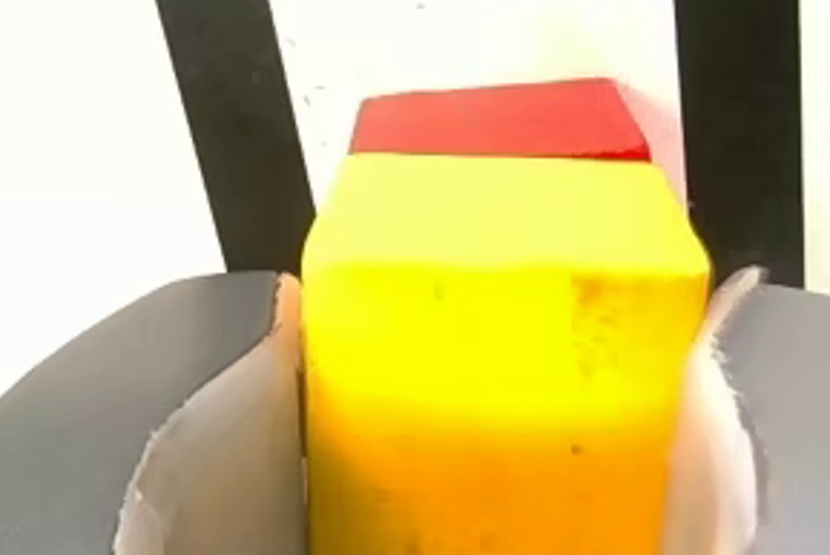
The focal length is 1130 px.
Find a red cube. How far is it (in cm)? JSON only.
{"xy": [504, 122], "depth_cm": 16.0}
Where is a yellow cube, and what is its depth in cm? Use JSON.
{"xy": [498, 375], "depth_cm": 10.5}
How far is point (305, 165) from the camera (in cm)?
19.0
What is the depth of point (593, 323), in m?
0.102
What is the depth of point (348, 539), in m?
0.115
